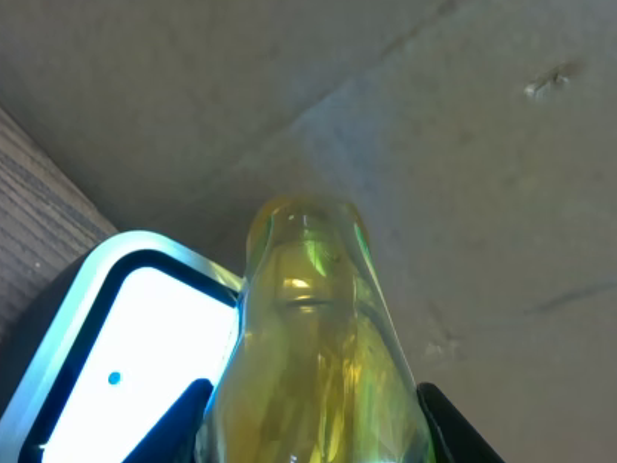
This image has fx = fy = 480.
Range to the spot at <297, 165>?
23.5 cm.
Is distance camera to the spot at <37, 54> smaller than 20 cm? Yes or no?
No.
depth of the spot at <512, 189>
20.5 cm.
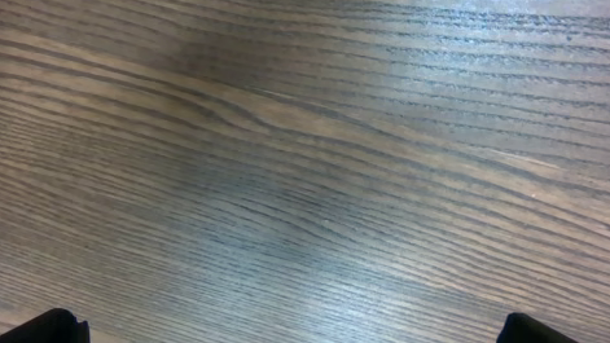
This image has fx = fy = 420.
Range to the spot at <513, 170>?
19.0 cm.
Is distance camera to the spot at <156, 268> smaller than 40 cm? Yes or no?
Yes.
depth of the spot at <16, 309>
24.1 cm.
